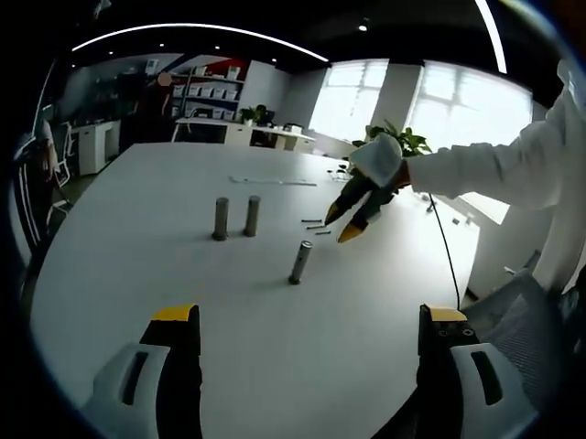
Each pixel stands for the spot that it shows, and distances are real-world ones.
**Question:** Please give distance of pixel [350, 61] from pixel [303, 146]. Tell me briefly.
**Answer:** Around 2.27 m.

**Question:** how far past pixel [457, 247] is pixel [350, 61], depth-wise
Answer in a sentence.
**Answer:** My estimate is 2.33 m.

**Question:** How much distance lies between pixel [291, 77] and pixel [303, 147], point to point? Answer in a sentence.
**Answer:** They're about 3.22 m apart.

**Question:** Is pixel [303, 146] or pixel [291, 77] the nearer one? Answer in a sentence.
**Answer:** Pixel [303, 146] is nearer.

